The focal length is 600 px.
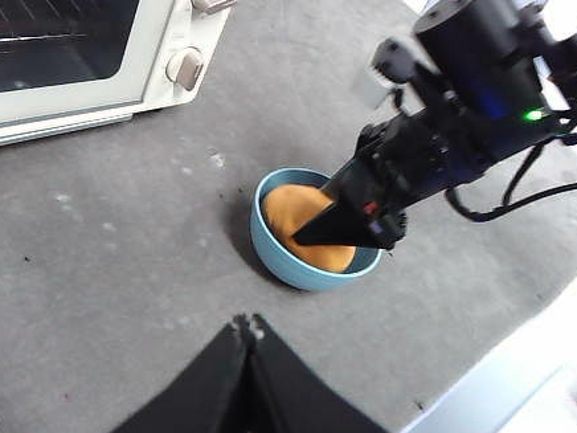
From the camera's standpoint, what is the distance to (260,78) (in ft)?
2.407

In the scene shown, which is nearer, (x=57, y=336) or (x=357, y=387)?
(x=57, y=336)

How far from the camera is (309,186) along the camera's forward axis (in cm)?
55.4

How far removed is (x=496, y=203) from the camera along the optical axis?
0.769m

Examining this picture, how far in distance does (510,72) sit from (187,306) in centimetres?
28.2

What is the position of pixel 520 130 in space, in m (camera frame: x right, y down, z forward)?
(0.152, -0.057, 0.409)

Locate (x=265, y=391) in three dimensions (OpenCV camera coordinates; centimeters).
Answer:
(-0.4, 2.8, 9.6)

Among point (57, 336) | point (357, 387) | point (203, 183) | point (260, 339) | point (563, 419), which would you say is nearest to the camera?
point (260, 339)

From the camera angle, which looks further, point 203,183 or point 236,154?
point 236,154

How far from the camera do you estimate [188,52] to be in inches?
20.74

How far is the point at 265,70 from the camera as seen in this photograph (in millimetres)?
751

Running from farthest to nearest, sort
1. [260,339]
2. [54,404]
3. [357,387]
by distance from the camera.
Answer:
[357,387] → [54,404] → [260,339]

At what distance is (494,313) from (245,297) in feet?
0.898

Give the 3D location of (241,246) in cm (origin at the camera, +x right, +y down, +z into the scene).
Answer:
(-4.2, 2.7, 53.3)

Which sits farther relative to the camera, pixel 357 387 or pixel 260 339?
pixel 357 387

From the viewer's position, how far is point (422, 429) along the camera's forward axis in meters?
0.504

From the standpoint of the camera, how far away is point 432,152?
17.24 inches

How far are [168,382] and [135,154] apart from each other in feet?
0.752

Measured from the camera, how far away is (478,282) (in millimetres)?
643

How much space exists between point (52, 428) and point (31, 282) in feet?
0.355

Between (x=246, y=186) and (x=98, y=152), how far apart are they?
0.146m

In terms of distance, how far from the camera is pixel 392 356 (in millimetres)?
524

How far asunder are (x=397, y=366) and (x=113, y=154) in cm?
31.4
